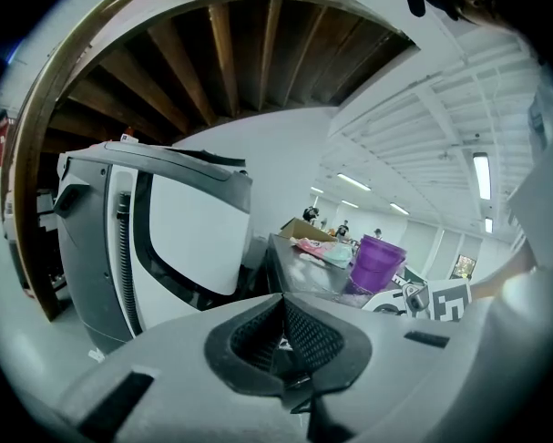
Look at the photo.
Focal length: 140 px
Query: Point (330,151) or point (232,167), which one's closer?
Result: point (232,167)
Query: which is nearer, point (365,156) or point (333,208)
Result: point (365,156)
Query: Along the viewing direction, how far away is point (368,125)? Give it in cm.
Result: 163
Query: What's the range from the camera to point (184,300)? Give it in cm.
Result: 30
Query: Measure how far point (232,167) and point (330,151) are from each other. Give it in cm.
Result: 317
